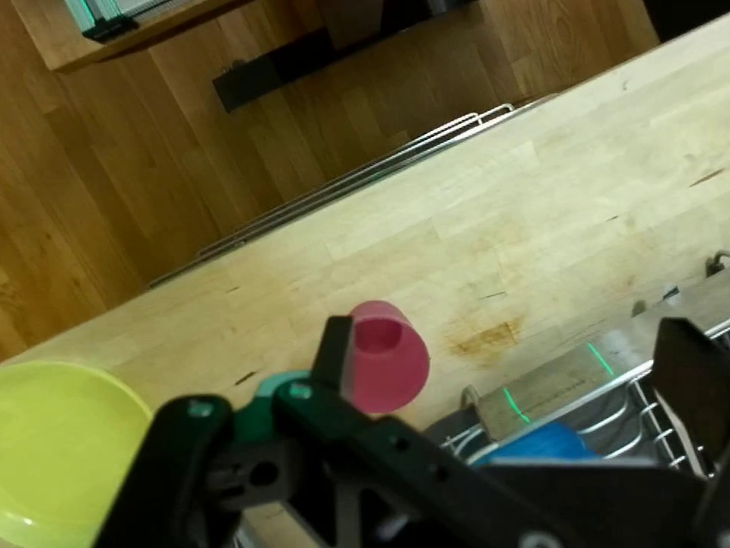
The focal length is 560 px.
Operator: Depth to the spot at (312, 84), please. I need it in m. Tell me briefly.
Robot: Looks like 1.317 m.
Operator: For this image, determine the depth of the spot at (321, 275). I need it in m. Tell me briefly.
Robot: The depth is 0.484 m.
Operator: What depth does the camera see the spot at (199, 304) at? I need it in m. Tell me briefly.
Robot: Estimated at 0.489 m.
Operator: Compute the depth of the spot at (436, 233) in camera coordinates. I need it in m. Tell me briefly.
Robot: Its depth is about 0.478 m.
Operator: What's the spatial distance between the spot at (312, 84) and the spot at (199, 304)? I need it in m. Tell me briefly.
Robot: About 0.952 m.
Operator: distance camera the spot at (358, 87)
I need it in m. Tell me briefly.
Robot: Somewhere near 1.320 m.
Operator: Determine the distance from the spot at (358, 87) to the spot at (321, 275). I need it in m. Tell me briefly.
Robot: I'd say 0.944 m.
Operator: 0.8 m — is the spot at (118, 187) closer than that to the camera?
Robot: no
